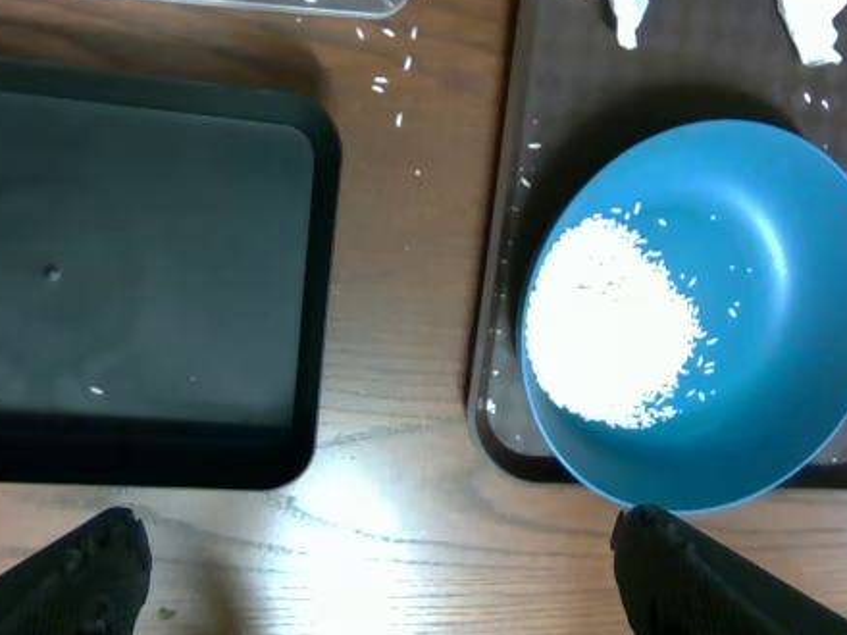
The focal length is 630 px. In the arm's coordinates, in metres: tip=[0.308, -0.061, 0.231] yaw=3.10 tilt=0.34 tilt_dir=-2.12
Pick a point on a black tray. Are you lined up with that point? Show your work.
Black tray: pixel (49, 226)
Going straight down, the gripper lands at: (300, 313)
Error right in the picture ≈ -0.119 m
Error up in the picture ≈ 0.044 m
Picture right, in the arm's axes = (cos(yaw), sin(yaw)) = (cos(3.10), sin(3.10)) = (-0.999, 0.042)
Picture up, in the arm's axes = (-sin(yaw), cos(yaw)) = (-0.042, -0.999)
Move = error right · picture right + error up · picture up = -0.119 · (-0.999, 0.042) + 0.044 · (-0.042, -0.999) = (0.117, -0.049) m
New position = tip + move = (0.308, -0.061) + (0.117, -0.049) = (0.425, -0.110) m
Length of the move = √(0.117² + (-0.049)²) = 0.127 m
Lined up (within 0.02 m)? 0.127 ≥ 0.02, so no
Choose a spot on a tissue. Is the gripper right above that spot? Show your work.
Tissue: pixel (815, 4)
Going straight down, the gripper lands at: (300, 313)
Error right in the picture ≈ 0.274 m
Error up in the picture ≈ 0.164 m
Picture right, in the arm's axes = (cos(yaw), sin(yaw)) = (cos(3.10), sin(3.10)) = (-0.999, 0.042)
Picture up, in the arm's axes = (-sin(yaw), cos(yaw)) = (-0.042, -0.999)
Move = error right · picture right + error up · picture up = 0.274 · (-0.999, 0.042) + 0.164 · (-0.042, -0.999) = (-0.281, -0.152) m
New position = tip + move = (0.308, -0.061) + (-0.281, -0.152) = (0.027, -0.213) m
Length of the move = √((-0.281)² + (-0.152)²) = 0.319 m
Lined up (within 0.02 m)? 0.319 ≥ 0.02, so no
